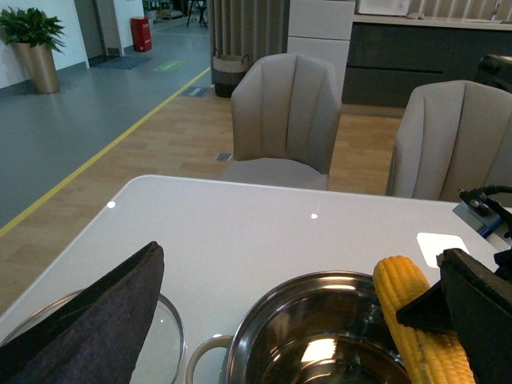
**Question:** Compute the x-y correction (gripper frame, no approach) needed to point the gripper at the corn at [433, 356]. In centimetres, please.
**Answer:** right by 10.8 centimetres; down by 15.5 centimetres

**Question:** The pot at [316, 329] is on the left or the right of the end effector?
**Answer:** right

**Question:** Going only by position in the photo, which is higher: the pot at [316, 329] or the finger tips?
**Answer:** the finger tips

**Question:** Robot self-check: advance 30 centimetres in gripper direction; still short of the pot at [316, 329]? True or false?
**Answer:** false

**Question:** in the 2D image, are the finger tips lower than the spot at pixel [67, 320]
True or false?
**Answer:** false

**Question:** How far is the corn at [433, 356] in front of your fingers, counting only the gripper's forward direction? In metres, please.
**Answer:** approximately 0.068 metres

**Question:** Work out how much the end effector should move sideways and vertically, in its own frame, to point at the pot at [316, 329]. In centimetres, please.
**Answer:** right by 4.5 centimetres; down by 26.2 centimetres

